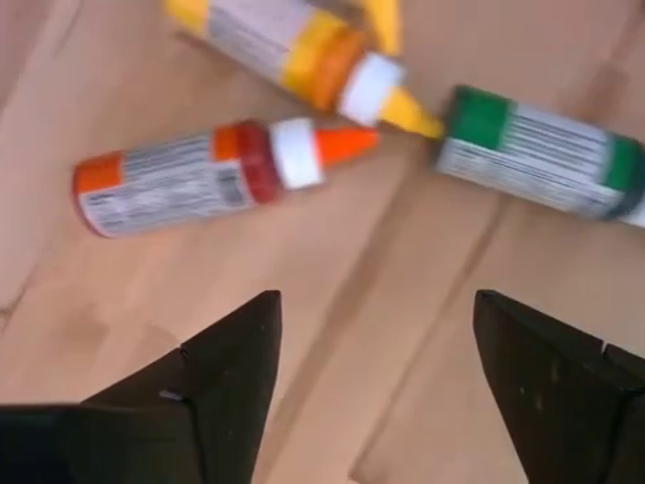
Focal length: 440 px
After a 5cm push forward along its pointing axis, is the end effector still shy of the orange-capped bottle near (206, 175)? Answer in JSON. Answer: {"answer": true}
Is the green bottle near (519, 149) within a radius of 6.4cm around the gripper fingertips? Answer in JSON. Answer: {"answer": false}
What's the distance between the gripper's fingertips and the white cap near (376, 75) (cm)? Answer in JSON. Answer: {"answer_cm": 9.8}
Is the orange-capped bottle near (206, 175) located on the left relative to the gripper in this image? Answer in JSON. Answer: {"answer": true}
